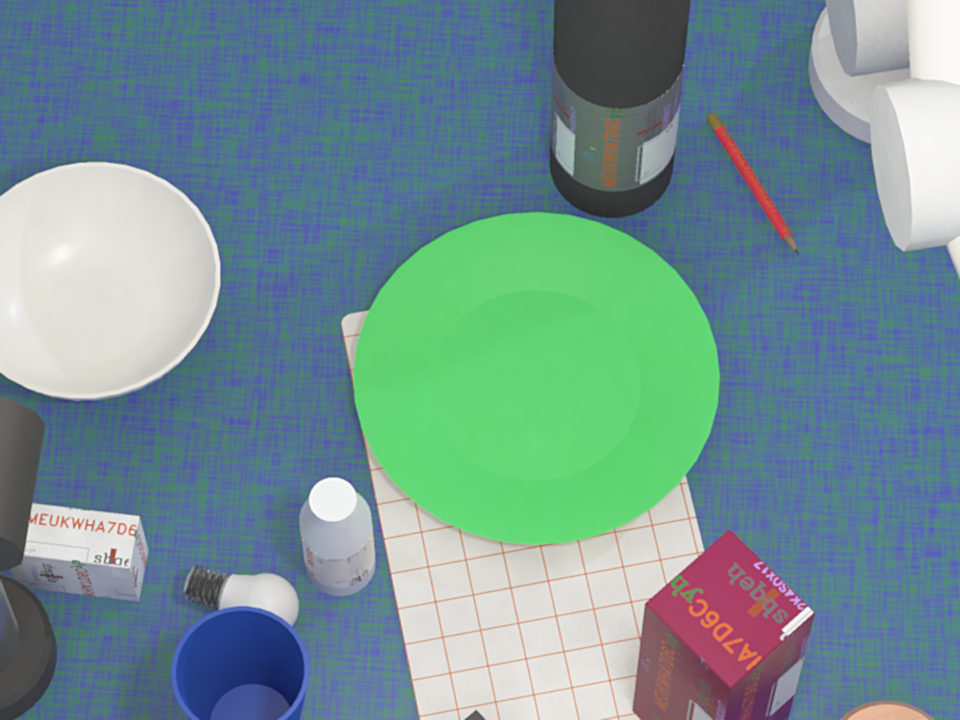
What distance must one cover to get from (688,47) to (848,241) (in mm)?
191

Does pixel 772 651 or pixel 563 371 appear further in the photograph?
pixel 563 371

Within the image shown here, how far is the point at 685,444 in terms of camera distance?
2.162 metres

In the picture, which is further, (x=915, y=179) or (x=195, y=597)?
(x=195, y=597)

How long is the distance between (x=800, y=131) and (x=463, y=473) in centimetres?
36.0

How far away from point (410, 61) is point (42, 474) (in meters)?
0.406

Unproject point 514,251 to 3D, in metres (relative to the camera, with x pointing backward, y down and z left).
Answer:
(-2.230, -0.075, -0.024)

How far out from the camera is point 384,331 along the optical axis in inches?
86.63

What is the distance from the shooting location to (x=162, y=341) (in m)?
2.207

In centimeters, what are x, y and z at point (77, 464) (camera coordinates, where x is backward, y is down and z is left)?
(-217.8, 7.1, 27.3)

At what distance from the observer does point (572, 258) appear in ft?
7.310

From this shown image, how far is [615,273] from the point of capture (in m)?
2.222

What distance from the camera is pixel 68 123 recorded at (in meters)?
2.291

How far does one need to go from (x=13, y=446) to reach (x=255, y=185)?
1.610 feet

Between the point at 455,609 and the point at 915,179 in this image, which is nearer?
the point at 915,179

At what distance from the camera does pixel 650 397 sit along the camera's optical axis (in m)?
2.189

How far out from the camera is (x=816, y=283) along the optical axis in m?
2.234
